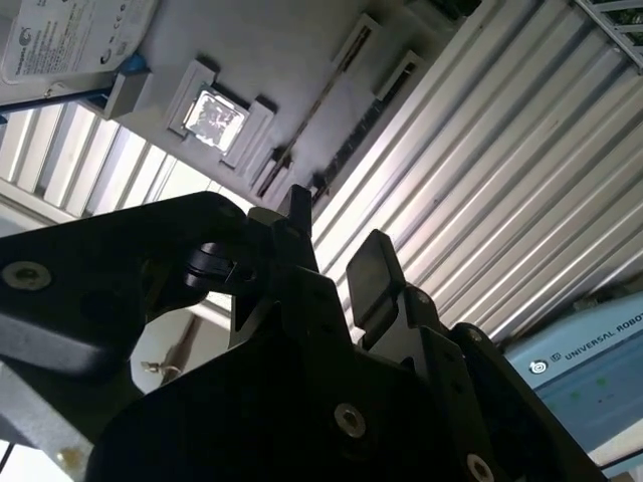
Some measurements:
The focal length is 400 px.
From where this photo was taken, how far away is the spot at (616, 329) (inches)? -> The spot at (616, 329) has a depth from the camera of 13.6in.
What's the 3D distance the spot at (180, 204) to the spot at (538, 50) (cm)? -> The vector from the spot at (180, 204) to the spot at (538, 50) has a length of 28.1cm.
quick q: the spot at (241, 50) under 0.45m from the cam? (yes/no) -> yes
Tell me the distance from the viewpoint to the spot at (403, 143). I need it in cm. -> The spot at (403, 143) is at a depth of 30.3cm.
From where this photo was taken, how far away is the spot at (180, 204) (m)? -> The spot at (180, 204) has a depth from the camera of 0.100m.
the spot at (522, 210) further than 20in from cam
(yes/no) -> no
